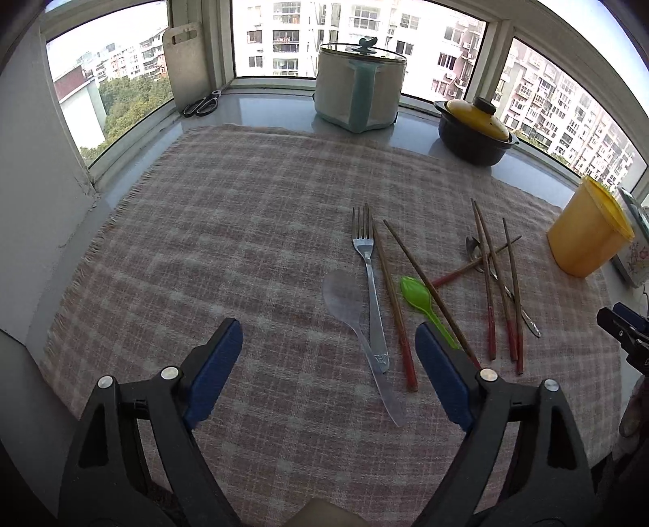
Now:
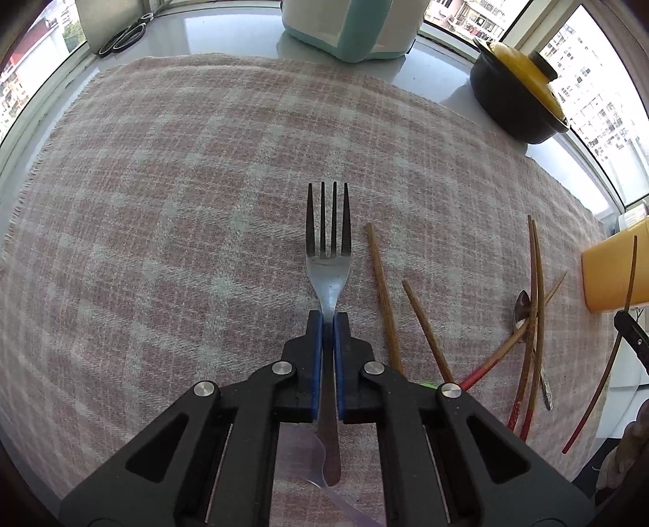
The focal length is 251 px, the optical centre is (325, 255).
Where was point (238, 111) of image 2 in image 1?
[298, 158]
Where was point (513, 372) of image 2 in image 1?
[480, 290]
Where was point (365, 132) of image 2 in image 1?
[365, 168]
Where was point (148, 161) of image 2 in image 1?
[251, 177]
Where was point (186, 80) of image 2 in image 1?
[263, 140]
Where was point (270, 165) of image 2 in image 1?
[318, 181]
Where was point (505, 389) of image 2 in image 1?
[476, 300]
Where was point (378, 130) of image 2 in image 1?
[373, 167]
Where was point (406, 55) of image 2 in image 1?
[393, 124]
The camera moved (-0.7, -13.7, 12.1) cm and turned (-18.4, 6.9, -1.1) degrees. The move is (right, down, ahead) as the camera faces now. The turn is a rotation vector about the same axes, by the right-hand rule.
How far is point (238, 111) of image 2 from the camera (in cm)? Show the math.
Match in image 1: (298, 158)
Lens distortion: too large to triangulate
Estimated depth ≈ 16.1 cm
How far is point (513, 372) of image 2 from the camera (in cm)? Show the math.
Match in image 1: (480, 290)
Lens distortion: too large to triangulate
Estimated depth ≈ 14.7 cm
